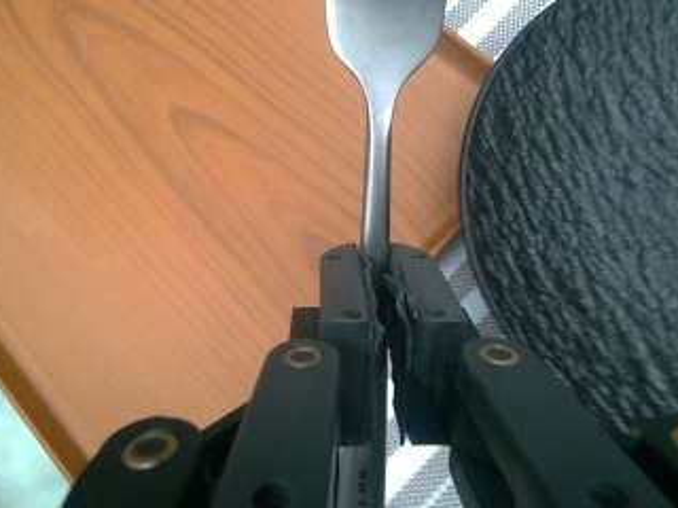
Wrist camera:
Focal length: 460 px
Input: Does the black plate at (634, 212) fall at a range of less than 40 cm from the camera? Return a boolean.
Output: True
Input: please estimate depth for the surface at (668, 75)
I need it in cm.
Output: 19.7
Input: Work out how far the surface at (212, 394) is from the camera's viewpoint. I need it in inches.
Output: 8.2
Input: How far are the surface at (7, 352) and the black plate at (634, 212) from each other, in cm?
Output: 29.6
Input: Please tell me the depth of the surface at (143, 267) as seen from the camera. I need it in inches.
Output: 8.9
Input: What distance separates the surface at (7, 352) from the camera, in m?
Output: 0.224
